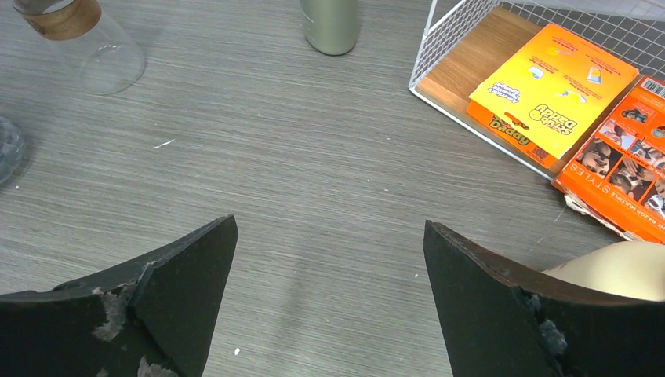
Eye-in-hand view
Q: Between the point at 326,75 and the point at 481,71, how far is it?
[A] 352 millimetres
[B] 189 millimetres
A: B
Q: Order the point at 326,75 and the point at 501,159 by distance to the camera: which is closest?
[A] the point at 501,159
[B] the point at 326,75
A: A
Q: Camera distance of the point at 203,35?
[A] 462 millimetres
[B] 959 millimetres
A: A
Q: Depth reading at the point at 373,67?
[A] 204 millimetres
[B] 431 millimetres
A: B
